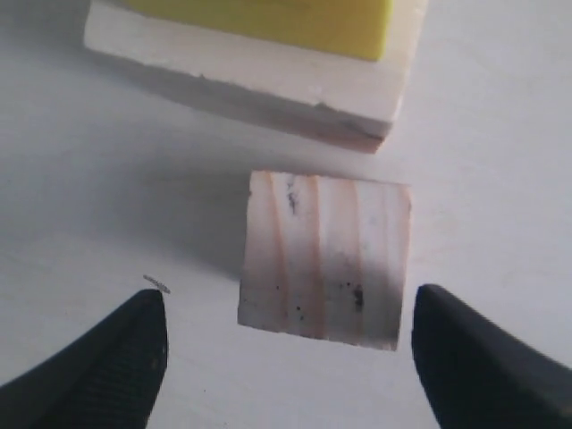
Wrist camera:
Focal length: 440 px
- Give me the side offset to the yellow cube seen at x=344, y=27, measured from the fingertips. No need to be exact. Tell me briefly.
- About 1 cm right.
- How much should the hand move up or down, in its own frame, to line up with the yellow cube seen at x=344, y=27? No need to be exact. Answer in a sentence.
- I'd say 7 cm up.
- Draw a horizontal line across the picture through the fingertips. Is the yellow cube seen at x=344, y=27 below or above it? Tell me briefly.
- In the picture, the yellow cube seen at x=344, y=27 is above the fingertips.
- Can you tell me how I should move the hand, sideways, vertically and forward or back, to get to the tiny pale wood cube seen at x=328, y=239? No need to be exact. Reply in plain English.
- 1 cm right, 1 cm up and 2 cm forward, relative to the hand.
